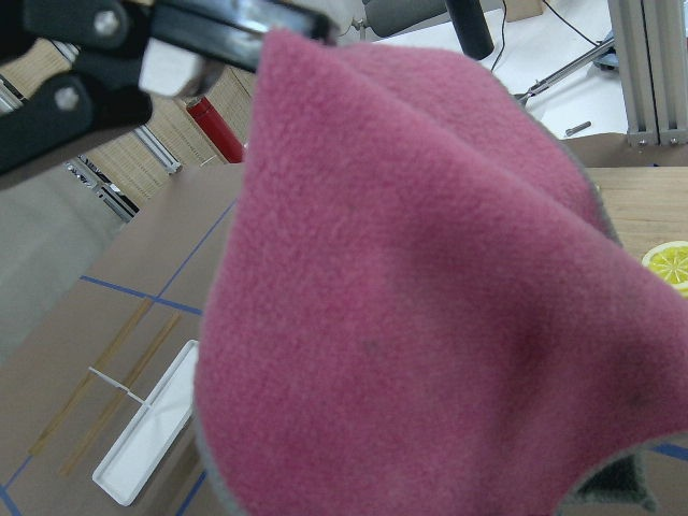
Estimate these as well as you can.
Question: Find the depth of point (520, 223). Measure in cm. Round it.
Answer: It's about 11 cm away.

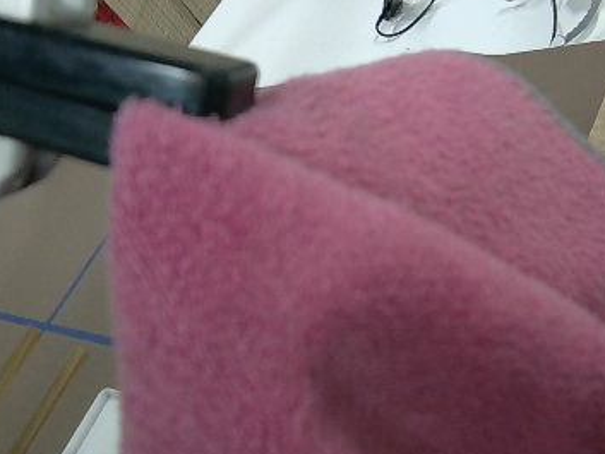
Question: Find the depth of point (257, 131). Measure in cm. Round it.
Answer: It's about 12 cm away.

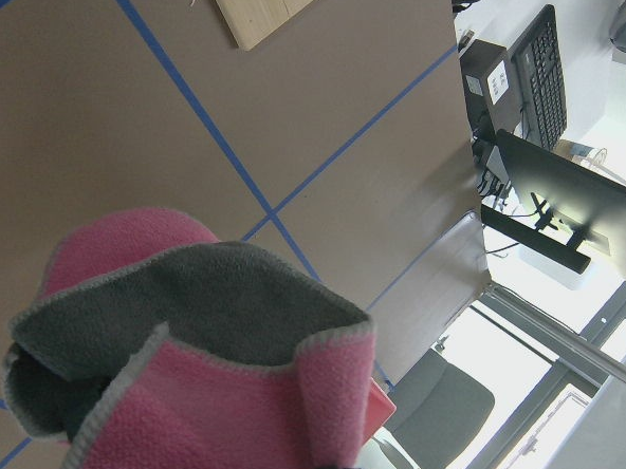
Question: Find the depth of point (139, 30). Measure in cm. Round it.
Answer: It's about 46 cm away.

